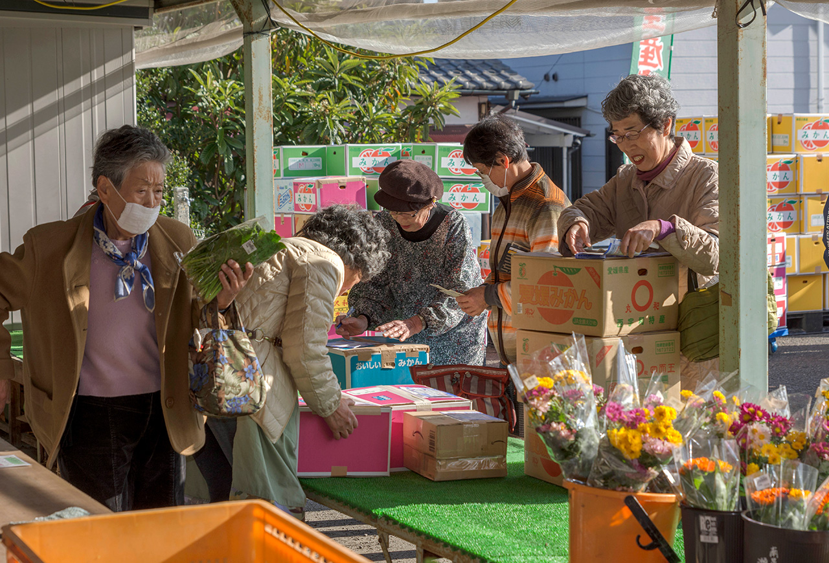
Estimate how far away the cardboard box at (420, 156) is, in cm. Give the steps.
Opposite edges: (400, 156), (436, 156)
True size ≈ 29.3 cm
Size in the image = 436 − 400 = 36 px
Focal length ≈ 870 px
Depth = focal length × true size ÷ size in the image = 870 × 29.3 ÷ 36 = 708.1 cm
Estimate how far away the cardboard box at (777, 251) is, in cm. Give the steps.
Opposite edges: (776, 233), (776, 265)
True size ≈ 33.3 cm
Size in the image = 265 − 233 = 32 px
Depth = focal length × true size ÷ size in the image = 870 × 33.3 ÷ 32 = 905.3 cm
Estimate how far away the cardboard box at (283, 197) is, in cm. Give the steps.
Opposite edges: (283, 178), (284, 213)
True size ≈ 27.4 cm
Size in the image = √((284 − 283)² + (213 − 178)²) = 35 px
Depth = focal length × true size ÷ size in the image = 870 × 27.4 ÷ 35 = 681.1 cm
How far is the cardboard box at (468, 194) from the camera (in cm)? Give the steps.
Opposite edges: (443, 194), (489, 197)
True size ≈ 37.7 cm
Size in the image = √((489 − 443)² + (197 − 194)²) = 46 px
Depth = focal length × true size ÷ size in the image = 870 × 37.7 ÷ 46 = 713.0 cm
